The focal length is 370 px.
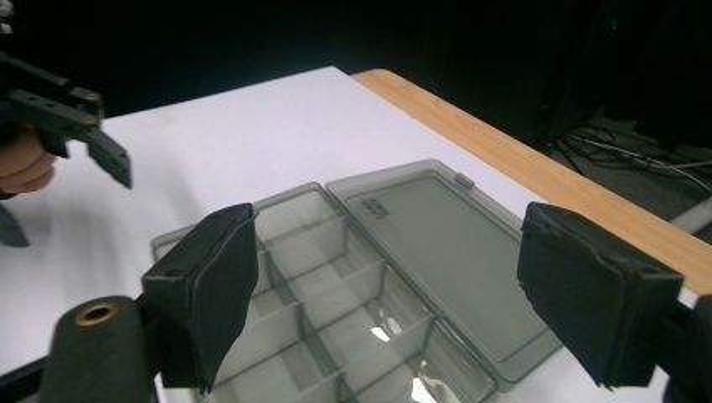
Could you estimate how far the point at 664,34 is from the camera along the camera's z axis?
58.87 inches

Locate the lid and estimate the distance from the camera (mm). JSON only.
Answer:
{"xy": [437, 252], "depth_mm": 297}

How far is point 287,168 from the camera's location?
38.4 centimetres

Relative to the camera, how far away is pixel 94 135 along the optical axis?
23.4cm

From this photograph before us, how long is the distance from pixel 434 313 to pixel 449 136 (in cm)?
30.7

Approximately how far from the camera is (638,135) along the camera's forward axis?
66.28 inches

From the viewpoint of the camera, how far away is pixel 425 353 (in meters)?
0.232

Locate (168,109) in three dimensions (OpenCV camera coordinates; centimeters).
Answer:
(-24.4, -12.0, 47.6)

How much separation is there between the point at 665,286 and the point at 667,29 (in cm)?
200.4

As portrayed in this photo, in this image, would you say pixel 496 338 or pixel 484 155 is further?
pixel 484 155

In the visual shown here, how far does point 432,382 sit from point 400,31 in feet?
3.850

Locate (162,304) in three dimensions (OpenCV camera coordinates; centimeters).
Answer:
(-3.3, 1.8, 6.2)

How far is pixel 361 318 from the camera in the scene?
0.251m

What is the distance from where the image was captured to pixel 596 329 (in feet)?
0.230

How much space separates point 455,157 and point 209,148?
0.905 ft

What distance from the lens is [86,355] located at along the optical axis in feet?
0.162

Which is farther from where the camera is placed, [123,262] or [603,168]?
[603,168]

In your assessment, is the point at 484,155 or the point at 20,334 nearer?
the point at 20,334
